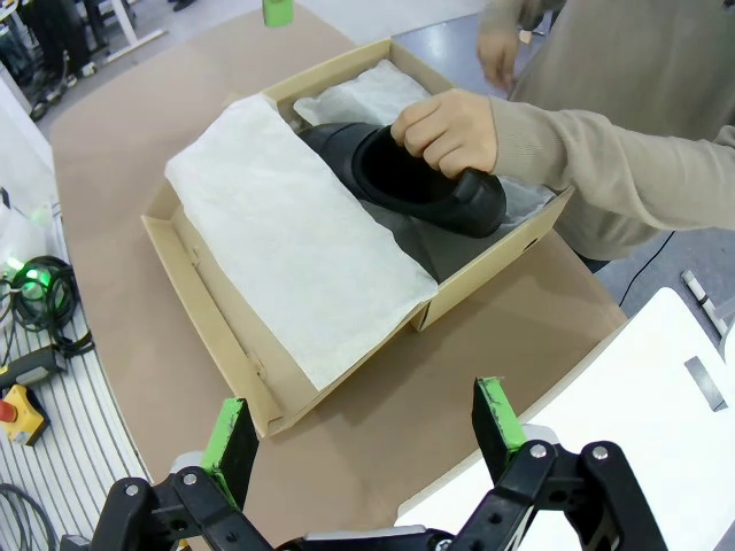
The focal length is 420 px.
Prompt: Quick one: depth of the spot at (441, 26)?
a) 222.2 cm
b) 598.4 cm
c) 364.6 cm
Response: a) 222.2 cm

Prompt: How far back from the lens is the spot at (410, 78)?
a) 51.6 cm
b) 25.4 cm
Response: a) 51.6 cm

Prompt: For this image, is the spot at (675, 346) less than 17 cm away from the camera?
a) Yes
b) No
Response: b) No

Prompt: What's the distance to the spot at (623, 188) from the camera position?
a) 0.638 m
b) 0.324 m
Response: b) 0.324 m

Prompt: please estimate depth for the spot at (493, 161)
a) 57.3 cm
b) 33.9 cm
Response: b) 33.9 cm

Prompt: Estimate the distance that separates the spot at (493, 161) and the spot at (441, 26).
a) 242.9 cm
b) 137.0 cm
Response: a) 242.9 cm

